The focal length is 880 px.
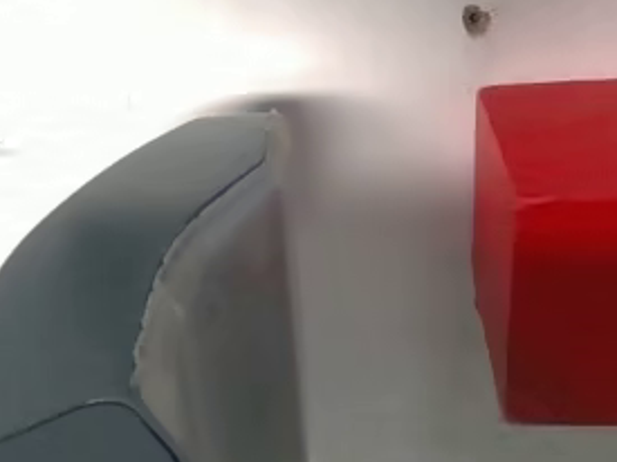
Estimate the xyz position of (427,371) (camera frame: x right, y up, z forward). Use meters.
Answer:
(0.024, -0.028, 0.181)

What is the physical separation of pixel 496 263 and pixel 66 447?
8.0 cm

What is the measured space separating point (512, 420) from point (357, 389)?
0.054m

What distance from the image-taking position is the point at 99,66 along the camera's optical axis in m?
0.149

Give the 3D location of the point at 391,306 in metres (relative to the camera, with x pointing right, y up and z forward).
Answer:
(0.016, -0.015, 0.173)

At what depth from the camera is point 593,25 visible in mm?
142

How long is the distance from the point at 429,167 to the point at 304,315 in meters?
0.040

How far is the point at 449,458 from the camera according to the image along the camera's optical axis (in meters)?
0.194

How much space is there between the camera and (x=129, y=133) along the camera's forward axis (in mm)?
156

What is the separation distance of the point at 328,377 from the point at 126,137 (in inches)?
2.57

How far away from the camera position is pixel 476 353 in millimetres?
178

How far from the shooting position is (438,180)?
0.517ft

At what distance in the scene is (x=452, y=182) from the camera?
6.22 inches

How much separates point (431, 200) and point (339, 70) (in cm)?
3.0

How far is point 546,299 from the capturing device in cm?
12.2

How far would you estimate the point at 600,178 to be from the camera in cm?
11.8

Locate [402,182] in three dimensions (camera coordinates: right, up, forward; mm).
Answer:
(17, 9, 158)
